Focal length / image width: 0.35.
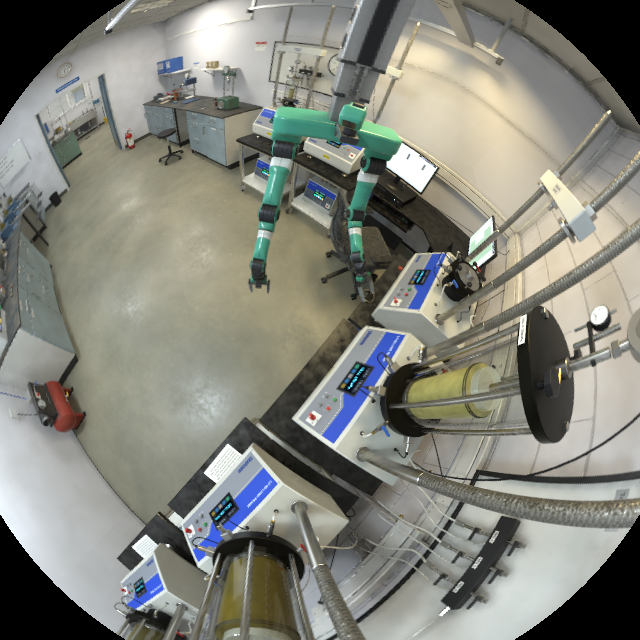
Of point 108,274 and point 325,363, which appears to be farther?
point 108,274

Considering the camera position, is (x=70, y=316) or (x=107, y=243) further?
(x=107, y=243)

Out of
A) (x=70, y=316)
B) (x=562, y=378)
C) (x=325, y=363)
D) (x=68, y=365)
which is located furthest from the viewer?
(x=70, y=316)

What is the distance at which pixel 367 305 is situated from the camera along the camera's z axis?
130.0cm

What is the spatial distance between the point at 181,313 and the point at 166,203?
5.577ft

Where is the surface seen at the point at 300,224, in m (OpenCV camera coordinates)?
(-0.224, -1.095, 2.424)

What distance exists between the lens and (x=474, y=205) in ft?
5.351

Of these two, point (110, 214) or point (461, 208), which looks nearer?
point (461, 208)

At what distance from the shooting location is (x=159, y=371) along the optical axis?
1.559 metres

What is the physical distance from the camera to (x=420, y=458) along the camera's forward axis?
1041 mm

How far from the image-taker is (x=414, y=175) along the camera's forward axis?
4.945 ft

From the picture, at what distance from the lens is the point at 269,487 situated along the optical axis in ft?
1.925

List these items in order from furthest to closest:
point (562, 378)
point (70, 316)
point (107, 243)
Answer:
point (107, 243) → point (70, 316) → point (562, 378)

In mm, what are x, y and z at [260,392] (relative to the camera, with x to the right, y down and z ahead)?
(-477, 581, 1703)

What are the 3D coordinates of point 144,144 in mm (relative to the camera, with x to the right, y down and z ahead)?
(-3743, -3743, 2693)

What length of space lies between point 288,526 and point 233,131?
3673 millimetres

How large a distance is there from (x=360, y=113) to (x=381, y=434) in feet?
3.320

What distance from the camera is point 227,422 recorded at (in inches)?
61.22

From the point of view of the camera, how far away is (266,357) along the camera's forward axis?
1817 mm

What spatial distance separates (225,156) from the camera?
7.689 ft

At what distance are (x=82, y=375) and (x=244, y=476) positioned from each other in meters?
2.183

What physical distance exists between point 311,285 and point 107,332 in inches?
85.07

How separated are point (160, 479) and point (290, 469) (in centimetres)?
139.0
